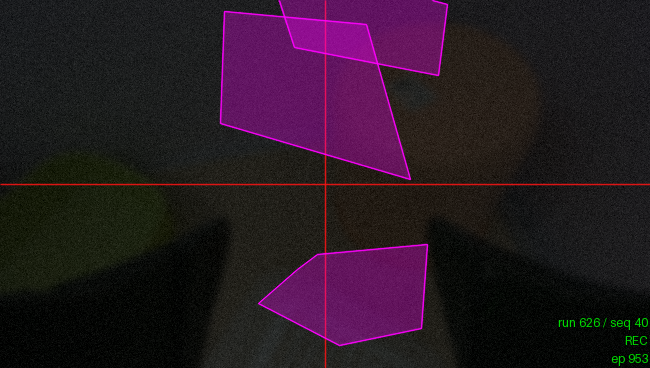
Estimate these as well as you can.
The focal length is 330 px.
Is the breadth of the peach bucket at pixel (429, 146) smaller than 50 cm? Yes.
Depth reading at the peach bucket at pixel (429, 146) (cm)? 28.8
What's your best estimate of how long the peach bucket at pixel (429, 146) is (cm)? 30.7
